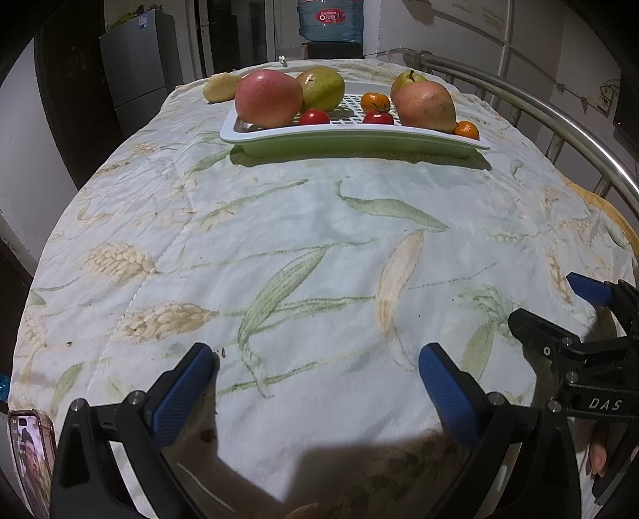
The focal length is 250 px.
<question>So is the spot at pixel column 182, row 257 further from the camera than 300 mm, would you say?</question>
<answer>no</answer>
<question>How far away does the spot at pixel column 193, row 223 sit from the point where this was shot? A rough figure will do.</question>
<answer>Maybe 158 mm.</answer>
<question>Need depth of the spot at pixel column 211, row 296 from the camera. A rough figure will do.</question>
<answer>It's 125 mm away.</answer>
